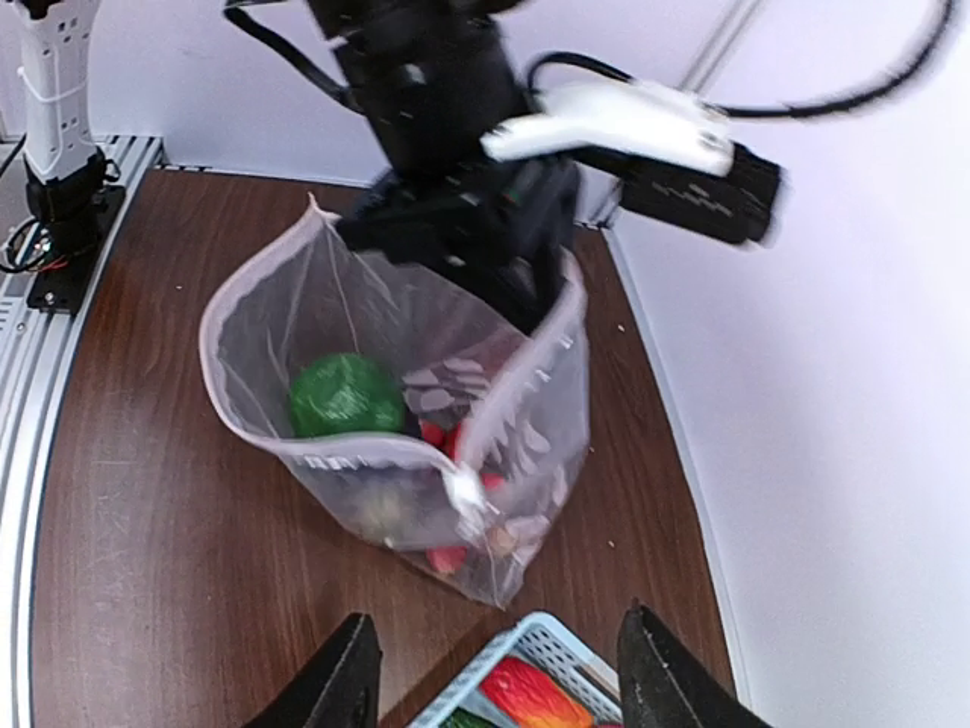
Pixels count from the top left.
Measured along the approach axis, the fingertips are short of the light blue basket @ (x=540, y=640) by 0.194 m.
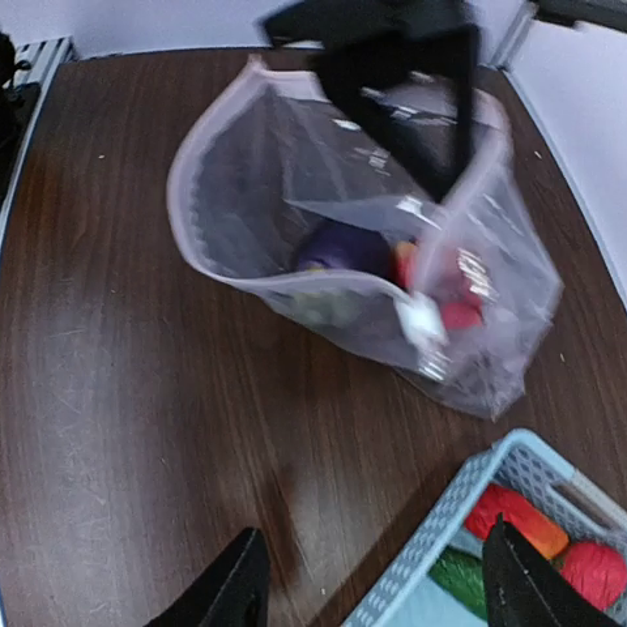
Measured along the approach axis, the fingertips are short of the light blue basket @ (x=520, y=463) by 0.184 m.
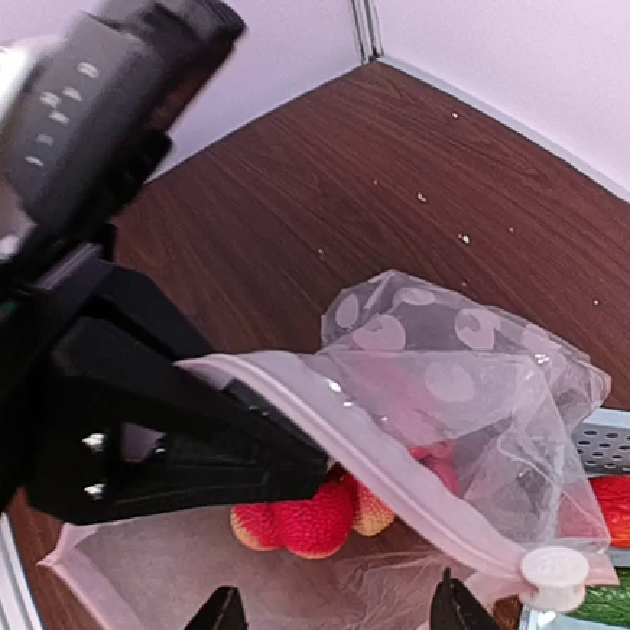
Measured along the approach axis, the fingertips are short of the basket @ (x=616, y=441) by 0.160 m.
